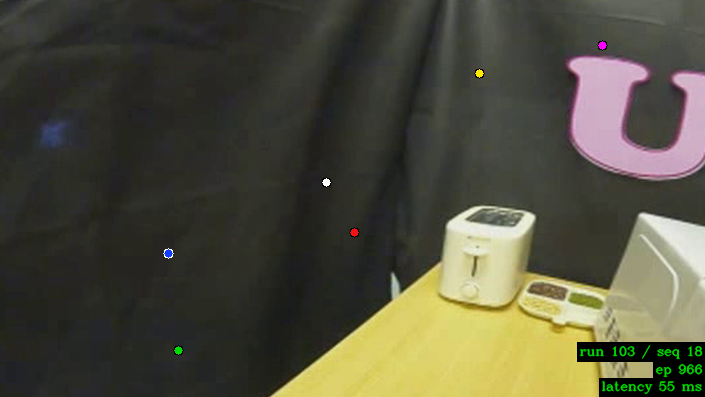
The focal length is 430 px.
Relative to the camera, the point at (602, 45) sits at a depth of 652 mm.
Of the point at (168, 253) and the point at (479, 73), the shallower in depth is the point at (168, 253).
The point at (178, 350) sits 568 mm from the camera.
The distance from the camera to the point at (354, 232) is 828 mm.
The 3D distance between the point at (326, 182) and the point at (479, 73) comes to 395 mm.
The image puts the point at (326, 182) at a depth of 759 mm.
